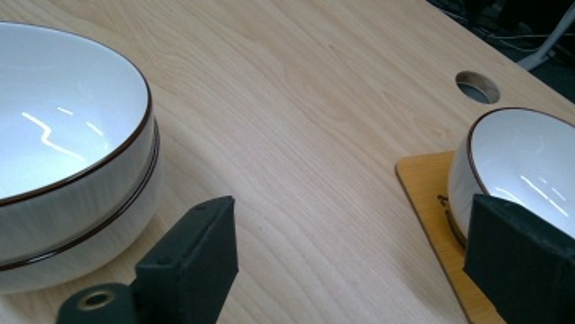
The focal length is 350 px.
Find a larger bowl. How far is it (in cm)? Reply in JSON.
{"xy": [72, 76], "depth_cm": 16.5}
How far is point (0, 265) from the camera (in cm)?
12.5
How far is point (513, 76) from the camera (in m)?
0.382
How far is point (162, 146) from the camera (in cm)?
24.0
